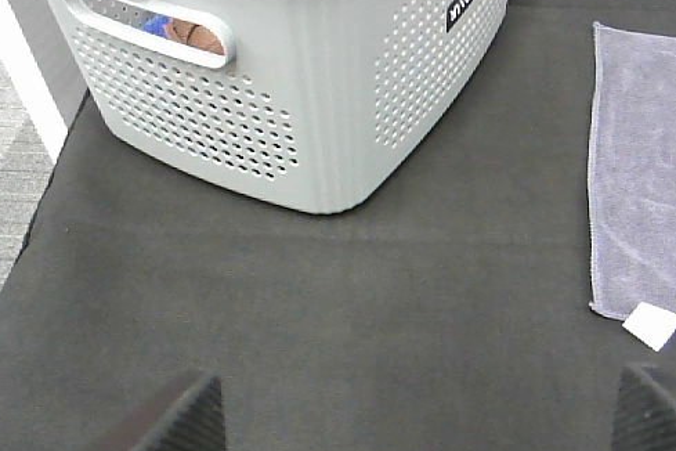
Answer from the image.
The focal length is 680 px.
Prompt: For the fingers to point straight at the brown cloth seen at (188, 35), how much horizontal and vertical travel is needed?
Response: 13.9 centimeters left, 3.8 centimeters up

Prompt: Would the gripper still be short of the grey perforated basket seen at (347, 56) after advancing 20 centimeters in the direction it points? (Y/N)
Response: Y

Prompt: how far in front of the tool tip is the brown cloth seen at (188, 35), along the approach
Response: about 34.9 centimeters

